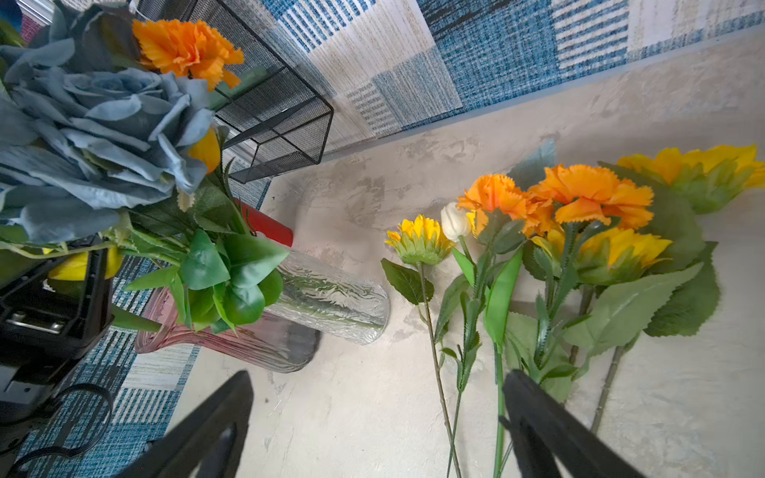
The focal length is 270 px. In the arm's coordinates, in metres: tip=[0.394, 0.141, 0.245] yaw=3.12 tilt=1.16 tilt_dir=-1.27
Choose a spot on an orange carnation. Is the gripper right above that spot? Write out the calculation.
Orange carnation: at (186, 46)
Spot straight below the gripper: (522, 416)
Error right in the picture ~ -0.105 m
Error up in the picture ~ 0.204 m
Picture right, in the arm's axes = (cos(yaw), sin(yaw)) = (cos(3.12), sin(3.12)) = (-1.000, 0.022)
Picture up, in the arm's axes = (-sin(yaw), cos(yaw)) = (-0.022, -1.000)
Move = error right * picture right + error up * picture up = -0.105 * (-1.000, 0.022) + 0.204 * (-0.022, -1.000) = (0.101, -0.206) m
New position = tip + move = (0.394, 0.141) + (0.101, -0.206) = (0.495, -0.065) m
Distance to move = sqrt(0.101**2 + (-0.206)**2) = 0.229 m
Lined up (within 0.02 m)? 0.229 >= 0.02, so no
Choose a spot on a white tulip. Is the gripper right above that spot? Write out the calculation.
White tulip: at (455, 220)
Spot straight below the gripper: (522, 416)
Error right in the picture ~ -0.013 m
Error up in the picture ~ 0.182 m
Picture right, in the arm's axes = (cos(yaw), sin(yaw)) = (cos(3.12), sin(3.12)) = (-1.000, 0.022)
Picture up, in the arm's axes = (-sin(yaw), cos(yaw)) = (-0.022, -1.000)
Move = error right * picture right + error up * picture up = -0.013 * (-1.000, 0.022) + 0.182 * (-0.022, -1.000) = (0.009, -0.182) m
New position = tip + move = (0.394, 0.141) + (0.009, -0.182) = (0.403, -0.041) m
Distance to move = sqrt(0.009**2 + (-0.182)**2) = 0.182 m
Lined up (within 0.02 m)? 0.182 >= 0.02, so no
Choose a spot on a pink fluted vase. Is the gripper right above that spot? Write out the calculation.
Pink fluted vase: at (231, 343)
Spot straight below the gripper: (522, 416)
Error right in the picture ~ -0.310 m
Error up in the picture ~ 0.076 m
Picture right, in the arm's axes = (cos(yaw), sin(yaw)) = (cos(3.12), sin(3.12)) = (-1.000, 0.022)
Picture up, in the arm's axes = (-sin(yaw), cos(yaw)) = (-0.022, -1.000)
Move = error right * picture right + error up * picture up = -0.310 * (-1.000, 0.022) + 0.076 * (-0.022, -1.000) = (0.308, -0.083) m
New position = tip + move = (0.394, 0.141) + (0.308, -0.083) = (0.702, 0.058) m
Distance to move = sqrt(0.308**2 + (-0.083)**2) = 0.319 m
Lined up (within 0.02 m)? 0.319 >= 0.02, so no
